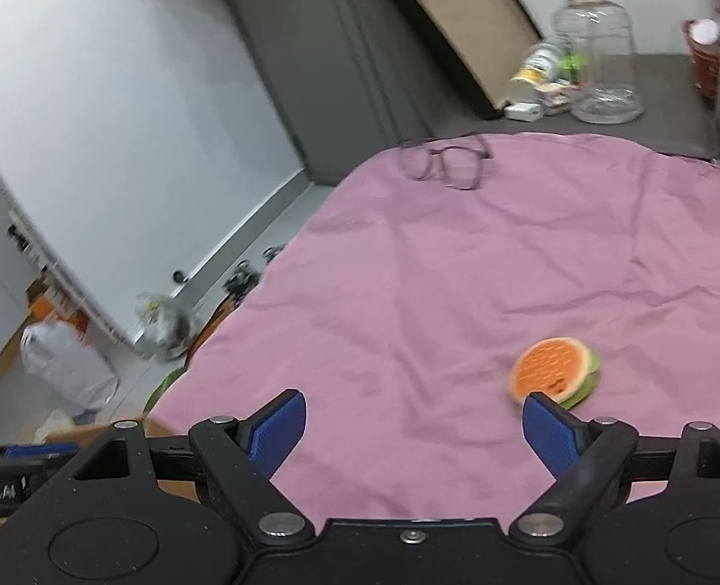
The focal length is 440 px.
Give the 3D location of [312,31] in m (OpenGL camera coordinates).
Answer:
(-0.167, 0.794, -1.183)

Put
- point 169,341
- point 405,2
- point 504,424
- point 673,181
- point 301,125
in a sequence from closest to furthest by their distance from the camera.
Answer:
point 504,424
point 673,181
point 405,2
point 169,341
point 301,125

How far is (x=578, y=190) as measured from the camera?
0.407m

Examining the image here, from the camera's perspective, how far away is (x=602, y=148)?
1.394ft

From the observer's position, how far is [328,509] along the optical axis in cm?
29.3

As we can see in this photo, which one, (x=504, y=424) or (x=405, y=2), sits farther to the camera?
(x=405, y=2)

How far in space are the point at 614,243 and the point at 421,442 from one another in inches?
9.52

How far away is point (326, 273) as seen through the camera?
475 mm

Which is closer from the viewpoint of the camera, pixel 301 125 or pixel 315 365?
pixel 315 365

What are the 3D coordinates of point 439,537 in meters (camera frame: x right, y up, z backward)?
(0.010, -0.035, -0.055)

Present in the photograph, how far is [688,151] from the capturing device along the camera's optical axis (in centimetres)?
43.1

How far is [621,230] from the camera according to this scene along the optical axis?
352 mm

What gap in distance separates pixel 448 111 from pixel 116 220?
1040 mm

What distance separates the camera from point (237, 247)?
5.052ft

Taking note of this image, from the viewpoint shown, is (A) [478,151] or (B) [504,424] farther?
(A) [478,151]

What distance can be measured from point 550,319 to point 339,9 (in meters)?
1.130

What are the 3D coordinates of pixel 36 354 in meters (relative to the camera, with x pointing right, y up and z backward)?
(-0.987, -0.184, -1.063)

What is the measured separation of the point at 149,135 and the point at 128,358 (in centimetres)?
74.9

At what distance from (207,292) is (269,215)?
375mm

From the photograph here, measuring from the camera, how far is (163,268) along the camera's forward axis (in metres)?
1.359

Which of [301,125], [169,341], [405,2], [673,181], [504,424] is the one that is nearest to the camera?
[504,424]

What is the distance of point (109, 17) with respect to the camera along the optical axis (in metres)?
0.979

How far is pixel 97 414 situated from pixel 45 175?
30.18 inches
